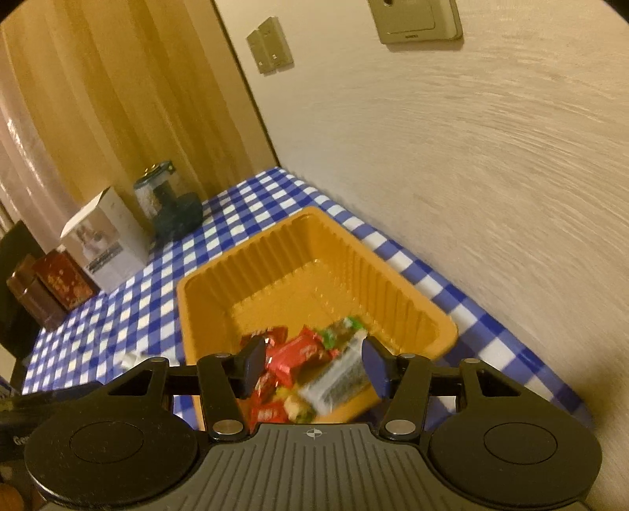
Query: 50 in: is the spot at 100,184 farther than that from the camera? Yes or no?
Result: no
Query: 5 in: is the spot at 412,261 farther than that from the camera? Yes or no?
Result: yes
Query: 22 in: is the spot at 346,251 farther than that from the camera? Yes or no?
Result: no
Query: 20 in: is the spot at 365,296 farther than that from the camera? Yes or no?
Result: no
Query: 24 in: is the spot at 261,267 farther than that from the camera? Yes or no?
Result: no
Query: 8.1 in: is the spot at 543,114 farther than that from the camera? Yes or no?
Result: no
